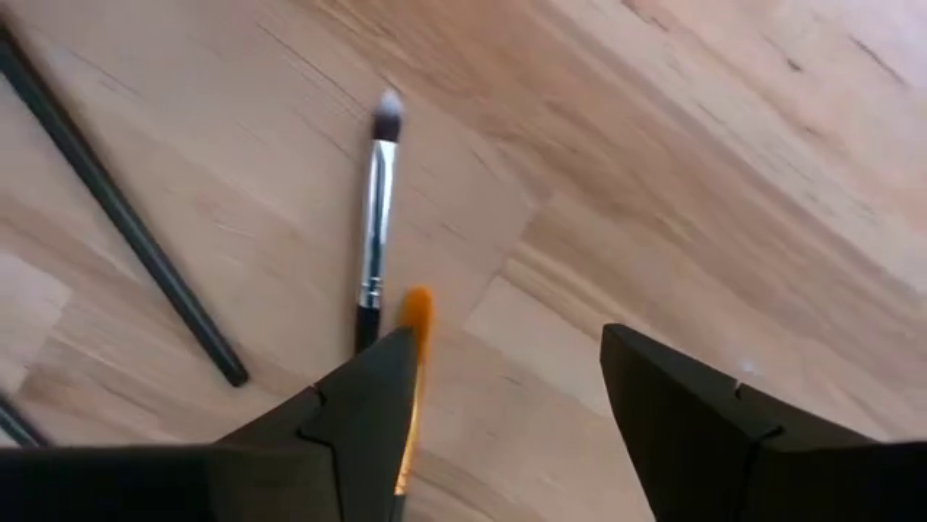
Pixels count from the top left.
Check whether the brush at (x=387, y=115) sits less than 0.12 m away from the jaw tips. yes
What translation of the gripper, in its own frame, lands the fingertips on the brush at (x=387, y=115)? left by 0.031 m; up by 0.049 m; forward by 0.022 m
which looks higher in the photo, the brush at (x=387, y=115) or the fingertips the brush at (x=387, y=115)
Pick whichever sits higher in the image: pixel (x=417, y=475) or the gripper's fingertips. the gripper's fingertips
